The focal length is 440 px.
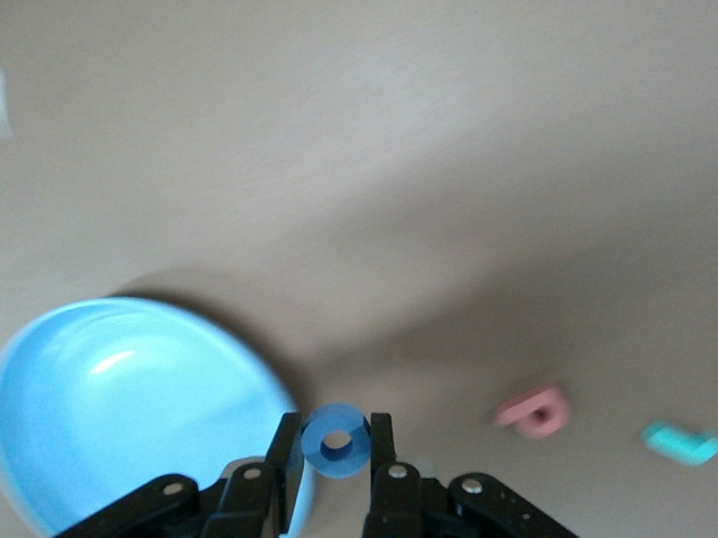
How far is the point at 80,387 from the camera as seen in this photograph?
268mm

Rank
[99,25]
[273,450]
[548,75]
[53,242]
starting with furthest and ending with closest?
[53,242]
[99,25]
[548,75]
[273,450]

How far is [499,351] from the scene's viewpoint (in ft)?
0.774

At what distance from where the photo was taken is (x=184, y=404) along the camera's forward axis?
10.35 inches

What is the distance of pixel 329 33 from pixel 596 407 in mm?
239

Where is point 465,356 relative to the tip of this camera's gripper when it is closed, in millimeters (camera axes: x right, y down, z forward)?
(67, -17, 75)

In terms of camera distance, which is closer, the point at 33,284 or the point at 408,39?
the point at 408,39

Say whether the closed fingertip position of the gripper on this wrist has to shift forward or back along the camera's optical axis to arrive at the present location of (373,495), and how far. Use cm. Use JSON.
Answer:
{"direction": "back", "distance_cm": 5.7}

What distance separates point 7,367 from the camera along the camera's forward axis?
0.247m

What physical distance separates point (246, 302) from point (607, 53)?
0.716 ft

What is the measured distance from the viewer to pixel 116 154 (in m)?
0.237

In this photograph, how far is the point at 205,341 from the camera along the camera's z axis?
24.5 cm

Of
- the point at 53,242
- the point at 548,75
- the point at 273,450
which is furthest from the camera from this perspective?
the point at 53,242

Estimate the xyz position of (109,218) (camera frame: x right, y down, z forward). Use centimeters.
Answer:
(-14.4, -3.2, 24.6)

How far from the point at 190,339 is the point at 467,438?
0.556 ft

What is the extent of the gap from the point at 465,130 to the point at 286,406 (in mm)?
172

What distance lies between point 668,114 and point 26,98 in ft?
1.072

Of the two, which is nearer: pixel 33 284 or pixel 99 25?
pixel 99 25

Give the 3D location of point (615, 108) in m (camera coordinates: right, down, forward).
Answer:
(0.118, -0.077, 0.201)

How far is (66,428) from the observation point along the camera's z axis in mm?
276

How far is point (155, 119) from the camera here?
22.9cm

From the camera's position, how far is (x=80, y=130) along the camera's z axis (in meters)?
0.236

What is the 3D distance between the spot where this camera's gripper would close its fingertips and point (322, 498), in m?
0.135

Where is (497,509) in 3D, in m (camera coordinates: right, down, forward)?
(0.031, 0.054, 0.099)

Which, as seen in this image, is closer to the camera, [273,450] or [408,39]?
[273,450]

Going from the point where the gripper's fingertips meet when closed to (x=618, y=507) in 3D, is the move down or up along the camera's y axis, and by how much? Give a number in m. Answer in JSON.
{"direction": "down", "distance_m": 0.072}

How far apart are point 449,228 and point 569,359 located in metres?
0.096
